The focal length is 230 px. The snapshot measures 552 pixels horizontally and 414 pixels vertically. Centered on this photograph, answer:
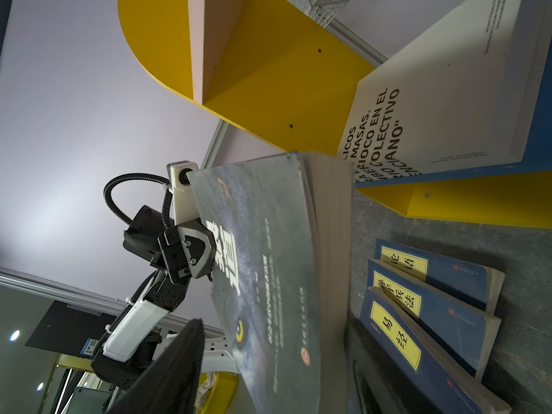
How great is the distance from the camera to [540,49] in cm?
19.2

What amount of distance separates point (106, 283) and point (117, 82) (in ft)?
1.91

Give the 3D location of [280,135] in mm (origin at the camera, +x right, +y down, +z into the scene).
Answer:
(7, -103, 350)

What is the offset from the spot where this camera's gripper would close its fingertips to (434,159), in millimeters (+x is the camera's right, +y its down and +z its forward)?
(153, -90, 126)

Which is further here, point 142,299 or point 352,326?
point 142,299

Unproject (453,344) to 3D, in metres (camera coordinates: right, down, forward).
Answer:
(0.210, 0.153, 0.283)

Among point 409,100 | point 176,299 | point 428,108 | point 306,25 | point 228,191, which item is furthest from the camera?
point 176,299

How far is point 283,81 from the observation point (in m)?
0.35

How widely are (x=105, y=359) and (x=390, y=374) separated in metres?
0.57

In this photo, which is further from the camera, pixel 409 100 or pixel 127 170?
pixel 127 170

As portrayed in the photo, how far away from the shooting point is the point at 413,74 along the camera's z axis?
0.26 m

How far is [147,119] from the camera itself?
2.136ft

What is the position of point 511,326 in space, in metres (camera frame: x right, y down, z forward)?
(0.259, 0.123, 0.262)

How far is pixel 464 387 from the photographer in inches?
9.63

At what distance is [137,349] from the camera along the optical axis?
1.549ft

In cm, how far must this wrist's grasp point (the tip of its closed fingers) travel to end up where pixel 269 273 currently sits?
2.1

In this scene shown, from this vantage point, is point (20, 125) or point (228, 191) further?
point (20, 125)

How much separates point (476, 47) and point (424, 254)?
256mm

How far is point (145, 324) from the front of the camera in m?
0.42

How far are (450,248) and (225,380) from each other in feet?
2.60

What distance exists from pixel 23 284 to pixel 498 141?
3.589 feet

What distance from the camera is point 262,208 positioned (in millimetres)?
99

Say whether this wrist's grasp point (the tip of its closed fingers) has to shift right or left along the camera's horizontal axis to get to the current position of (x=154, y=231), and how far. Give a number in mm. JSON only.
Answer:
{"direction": "left", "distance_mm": 182}

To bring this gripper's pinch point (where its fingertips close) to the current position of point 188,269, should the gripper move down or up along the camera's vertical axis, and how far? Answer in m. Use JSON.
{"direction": "down", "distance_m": 0.029}

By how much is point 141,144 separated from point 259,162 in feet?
2.32

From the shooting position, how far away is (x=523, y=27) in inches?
7.32

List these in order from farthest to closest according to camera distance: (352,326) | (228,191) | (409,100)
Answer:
1. (409,100)
2. (228,191)
3. (352,326)
